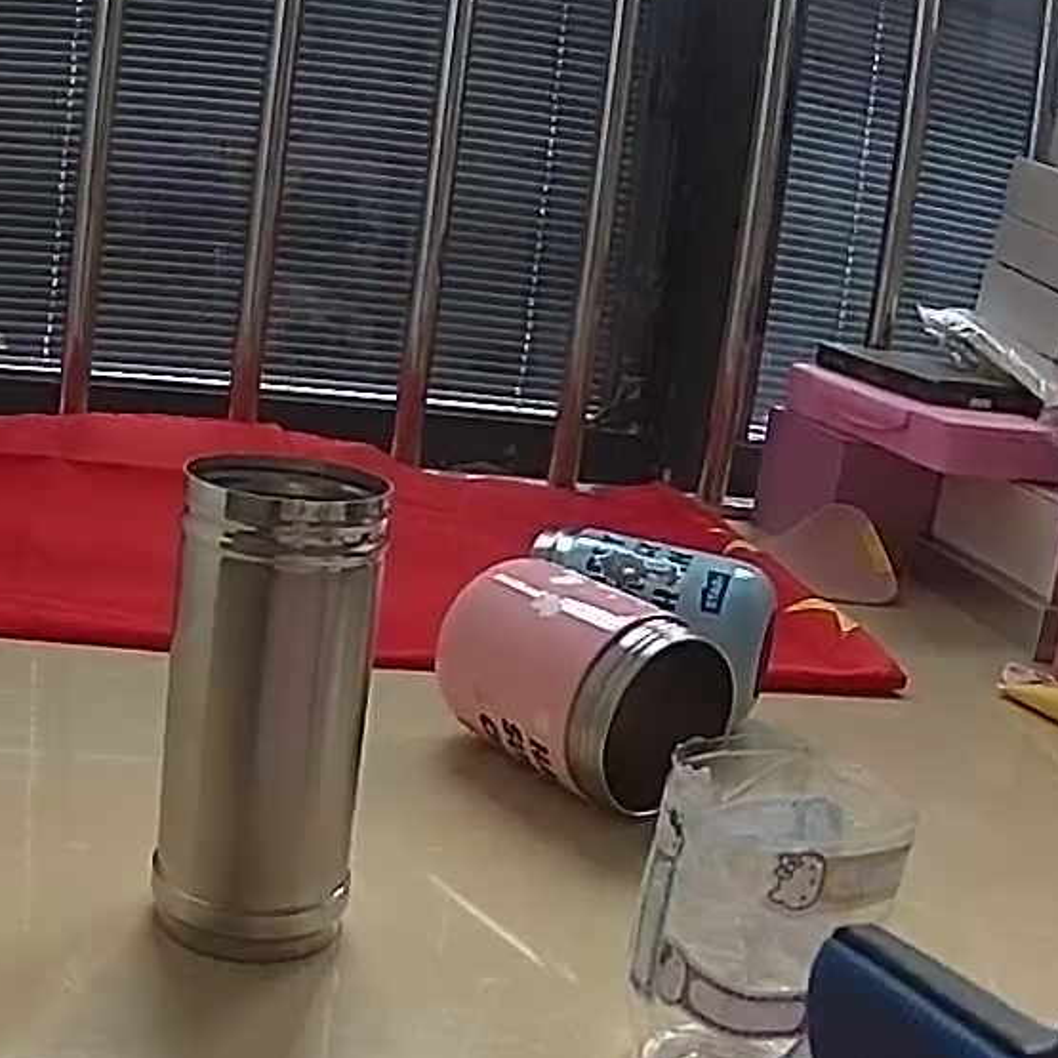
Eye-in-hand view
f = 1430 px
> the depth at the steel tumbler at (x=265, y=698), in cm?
42 centimeters.
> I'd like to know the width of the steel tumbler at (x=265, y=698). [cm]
6 centimeters.
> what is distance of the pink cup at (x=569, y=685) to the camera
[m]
0.55 meters.
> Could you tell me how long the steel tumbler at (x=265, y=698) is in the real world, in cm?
16 centimeters.
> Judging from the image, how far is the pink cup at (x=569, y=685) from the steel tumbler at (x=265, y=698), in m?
0.17 meters.
